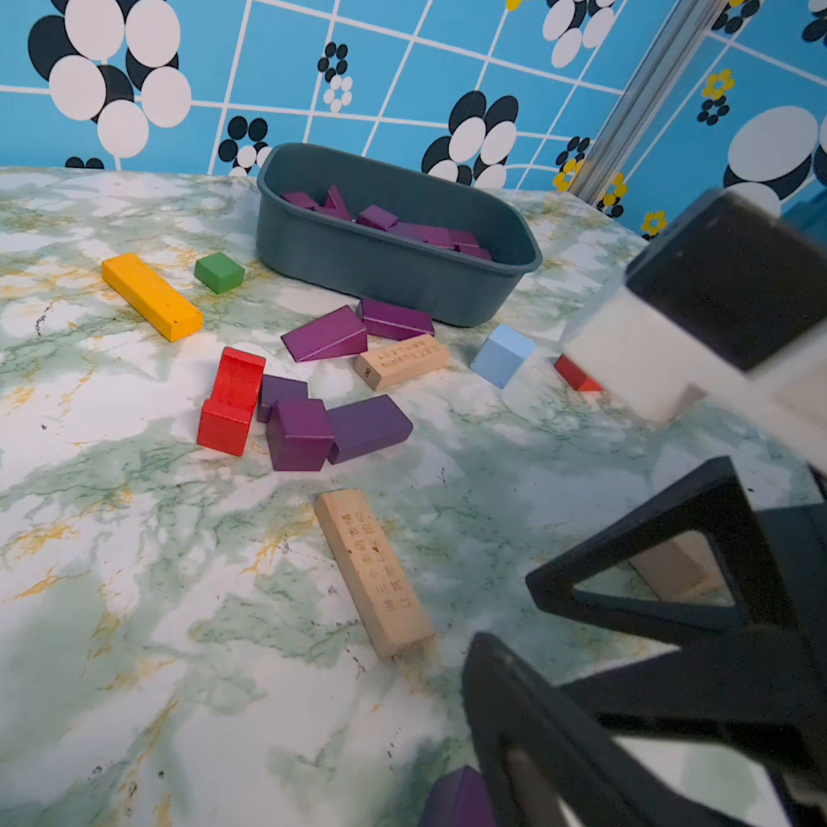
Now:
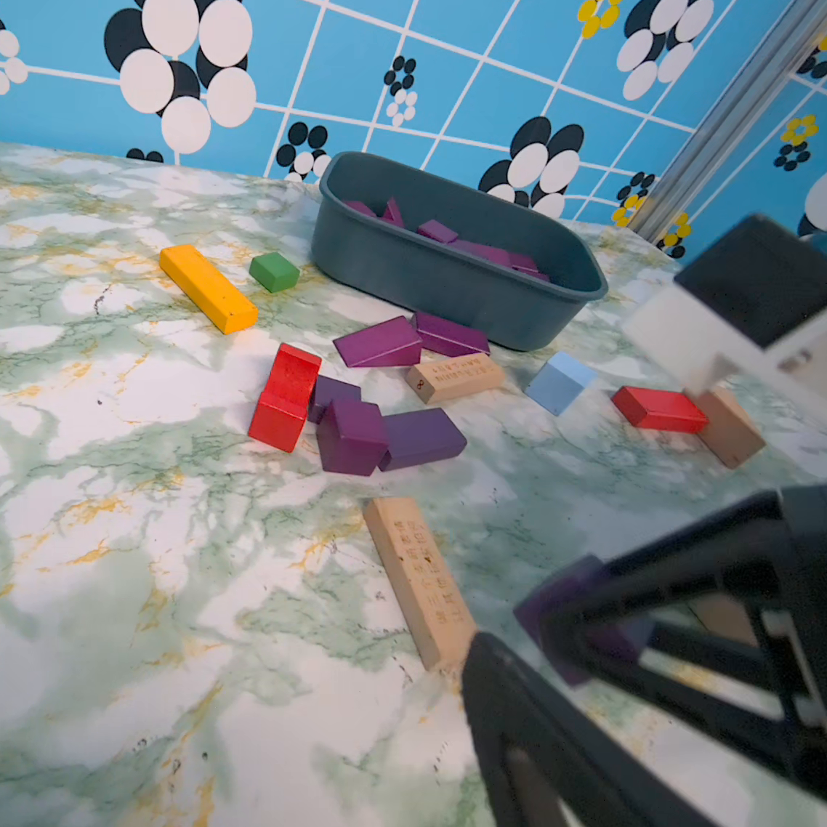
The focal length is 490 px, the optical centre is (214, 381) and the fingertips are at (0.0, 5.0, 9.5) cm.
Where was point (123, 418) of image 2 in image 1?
[69, 440]
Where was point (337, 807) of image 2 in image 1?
[294, 807]
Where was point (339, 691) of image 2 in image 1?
[294, 691]
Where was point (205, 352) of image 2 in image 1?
[151, 363]
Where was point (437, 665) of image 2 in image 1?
[388, 652]
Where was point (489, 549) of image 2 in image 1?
[438, 530]
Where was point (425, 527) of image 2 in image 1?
[373, 516]
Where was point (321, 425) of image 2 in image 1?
[269, 425]
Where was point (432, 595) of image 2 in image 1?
[380, 584]
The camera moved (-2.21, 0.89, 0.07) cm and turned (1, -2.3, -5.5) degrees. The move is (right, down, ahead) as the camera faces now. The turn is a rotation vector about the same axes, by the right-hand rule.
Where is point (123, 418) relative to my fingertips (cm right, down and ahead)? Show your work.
Same point in image 1: (69, 440)
Lens distortion: small
Corrected for the turn = (69, 440) rotated by (-1, 2.3, 5.5) degrees = (85, 435)
Disparity in x = 85 - 123 = -38 px
Pixels from centre = 85 - 214 = -129 px
Depth = (focal length × move right - pixels from centre × move ahead) / disparity = (490 × (-2.21) - (-129) × 0.07) / (-38) = (-1082.9 - (-9.03)) / (-38) = -1073.87 / (-38) = 28.3 cm
Right of the camera = (x - centre x) × depth / focal length = (123 - 214) × 28.3 / 490 = -5.3 cm
Down from the camera = (y - centre y) × depth / focal length = (418 - 381) × 28.3 / 490 = 2.1 cm
Offset = (right, down, depth) - fingertips = (-5.3, 2.1, 28.3) - (0.0, 5.0, 9.5) = (-5.3, -2.9, 18.8) cm
Between the fingers? no
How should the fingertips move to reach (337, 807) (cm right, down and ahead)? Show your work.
Same point in image 1: (294, 807)
Lens distortion: small
Corrected for the turn = (294, 807) rotated by (-1, 2.3, 5.5) degrees = (273, 832)
Disparity in x = 273 - 337 = -64 px
Pixels from centre = 273 - 214 = 59 px
Depth = (focal length × move right - pixels from centre × move ahead) / disparity = (490 × (-2.21) - 59 × 0.07) / (-64) = (-1082.9 - 4.13) / (-64) = -1087.03 / (-64) = 17.0 cm
Right of the camera ≈ 4.2 cm
Down from the camera ≈ 13.9 cm
Offset = (right, down, depth) - fingertips = (4.2, 13.9, 17.0) - (0.0, 5.0, 9.5) = (4.2, 8.9, 7.5) cm
Between the fingers? no
